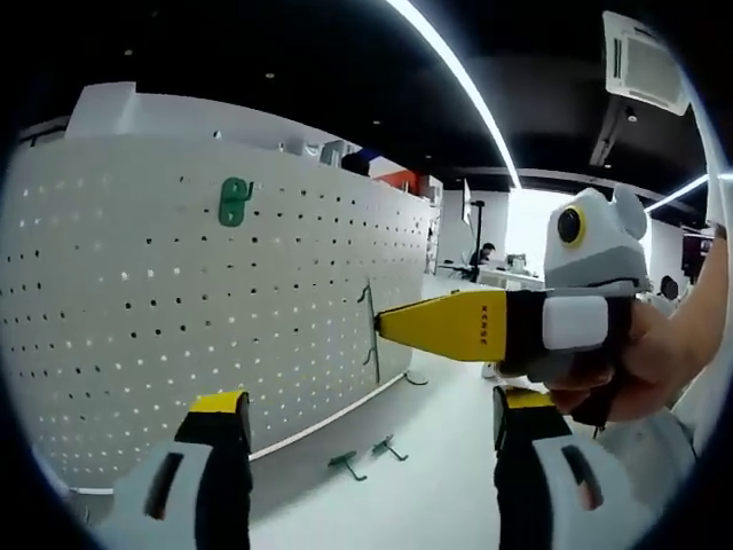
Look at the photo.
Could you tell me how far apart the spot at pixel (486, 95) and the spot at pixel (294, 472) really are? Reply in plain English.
Going straight from the spot at pixel (486, 95) to the spot at pixel (294, 472) covers 133.9 inches.
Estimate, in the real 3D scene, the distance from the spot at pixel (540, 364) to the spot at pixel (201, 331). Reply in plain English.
The distance of the spot at pixel (540, 364) from the spot at pixel (201, 331) is about 9.8 inches.
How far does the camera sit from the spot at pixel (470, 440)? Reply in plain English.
The depth of the spot at pixel (470, 440) is 11.9 inches.
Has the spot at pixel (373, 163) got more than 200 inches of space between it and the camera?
no
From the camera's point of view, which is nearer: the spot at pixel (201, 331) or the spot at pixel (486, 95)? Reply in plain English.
Between the spot at pixel (201, 331) and the spot at pixel (486, 95), the one that comes first in depth is the spot at pixel (201, 331).
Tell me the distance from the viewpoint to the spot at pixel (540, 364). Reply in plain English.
In camera coordinates, the spot at pixel (540, 364) has a depth of 3.2 inches.
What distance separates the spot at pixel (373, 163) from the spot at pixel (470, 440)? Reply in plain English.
The spot at pixel (373, 163) and the spot at pixel (470, 440) are 163.4 inches apart.
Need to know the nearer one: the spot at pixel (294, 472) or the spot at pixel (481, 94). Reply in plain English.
The spot at pixel (294, 472) and the spot at pixel (481, 94) differ in depth, and the closer of them is the spot at pixel (294, 472).
